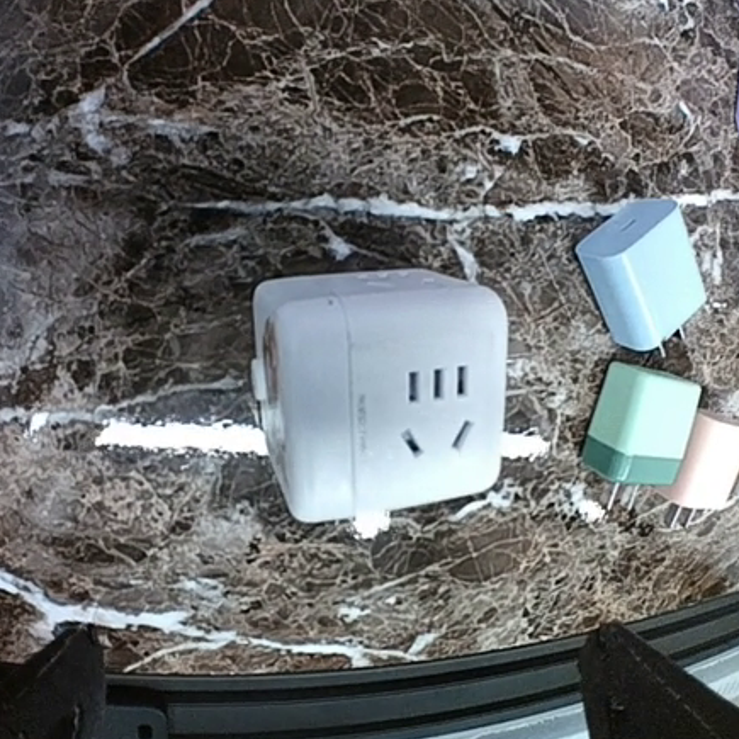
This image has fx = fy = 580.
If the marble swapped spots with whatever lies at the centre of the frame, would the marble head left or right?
right

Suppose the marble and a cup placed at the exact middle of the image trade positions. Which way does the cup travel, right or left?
left

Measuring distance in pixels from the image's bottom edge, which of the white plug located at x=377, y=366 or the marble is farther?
the marble

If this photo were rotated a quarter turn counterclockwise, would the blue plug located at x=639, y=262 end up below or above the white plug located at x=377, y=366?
above

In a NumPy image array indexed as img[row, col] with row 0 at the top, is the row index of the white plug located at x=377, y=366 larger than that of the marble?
yes

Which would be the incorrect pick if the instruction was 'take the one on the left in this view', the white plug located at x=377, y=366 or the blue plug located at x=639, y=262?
the blue plug

